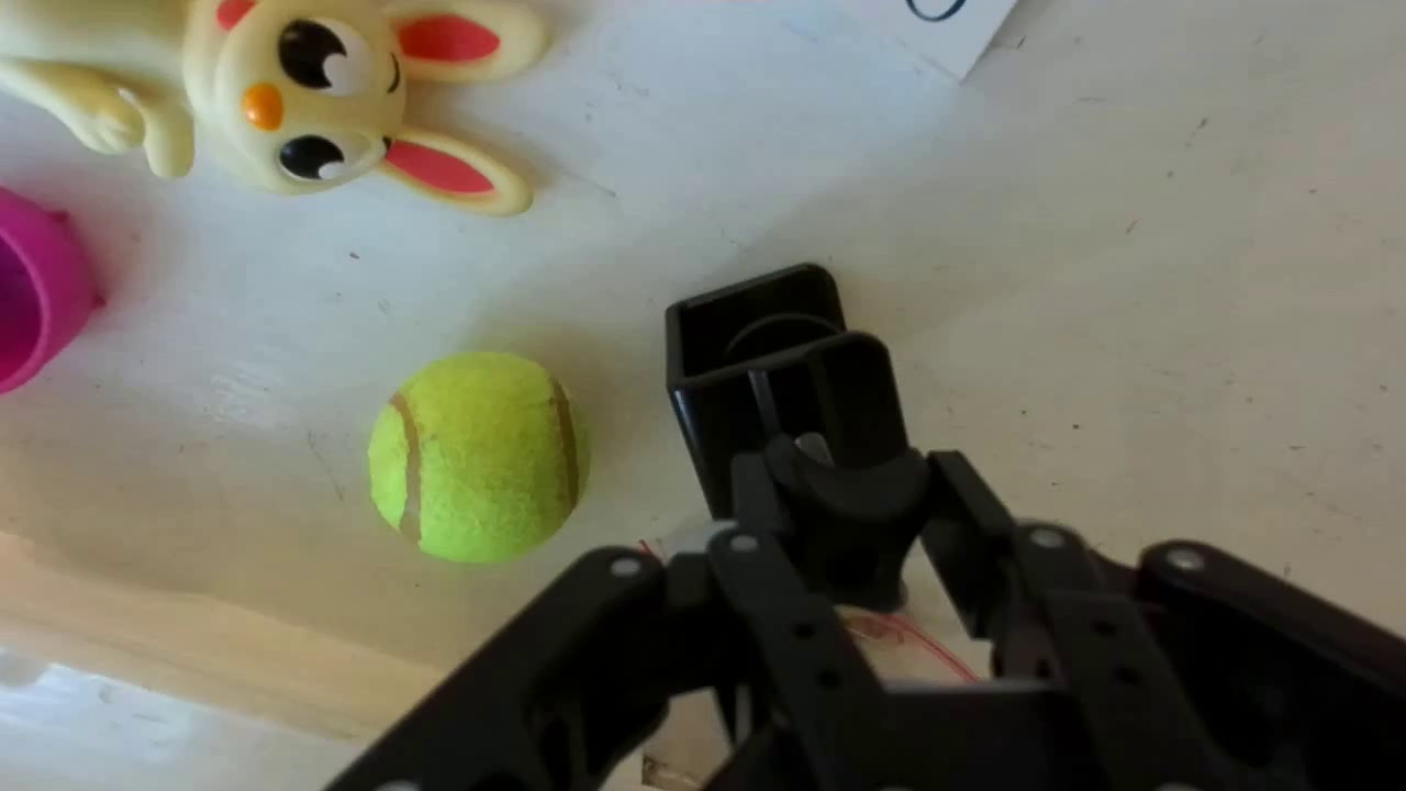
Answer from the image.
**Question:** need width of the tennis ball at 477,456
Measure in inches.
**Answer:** My estimate is 2.3 in.

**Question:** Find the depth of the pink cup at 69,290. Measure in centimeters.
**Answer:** Roughly 22.3 cm.

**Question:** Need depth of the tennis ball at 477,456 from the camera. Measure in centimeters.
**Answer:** The camera is 21.0 cm from the tennis ball at 477,456.

